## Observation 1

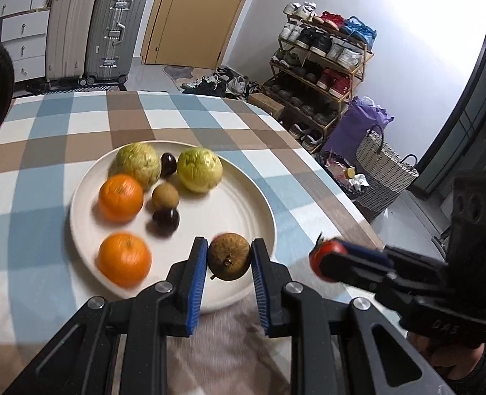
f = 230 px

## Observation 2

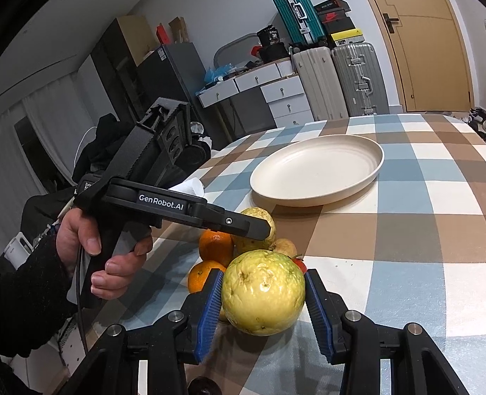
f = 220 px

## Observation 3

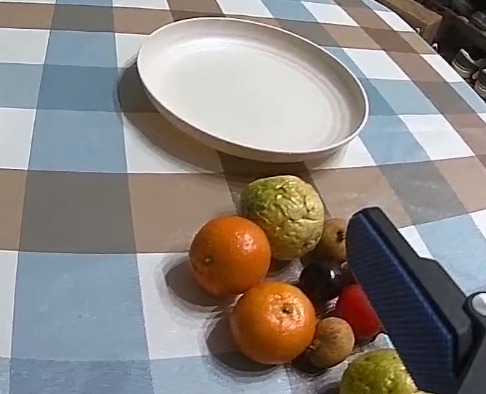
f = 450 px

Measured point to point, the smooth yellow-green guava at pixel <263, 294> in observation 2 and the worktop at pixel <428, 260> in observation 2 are 0.15 m apart.
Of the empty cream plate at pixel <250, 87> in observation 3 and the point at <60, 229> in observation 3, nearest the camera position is the point at <60, 229> in observation 3.
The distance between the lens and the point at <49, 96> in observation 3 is 0.35 m.
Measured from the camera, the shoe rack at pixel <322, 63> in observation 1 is 1.49 m away.
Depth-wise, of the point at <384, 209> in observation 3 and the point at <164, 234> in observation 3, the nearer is the point at <164, 234> in observation 3.
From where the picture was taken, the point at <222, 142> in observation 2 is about 2.54 m away.
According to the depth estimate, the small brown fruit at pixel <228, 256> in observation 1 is 0.11 m from the camera.
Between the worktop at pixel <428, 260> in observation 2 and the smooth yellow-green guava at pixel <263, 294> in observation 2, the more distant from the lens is the worktop.
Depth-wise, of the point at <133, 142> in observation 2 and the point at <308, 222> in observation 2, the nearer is the point at <133, 142> in observation 2.
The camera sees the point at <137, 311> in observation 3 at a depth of 0.25 m.
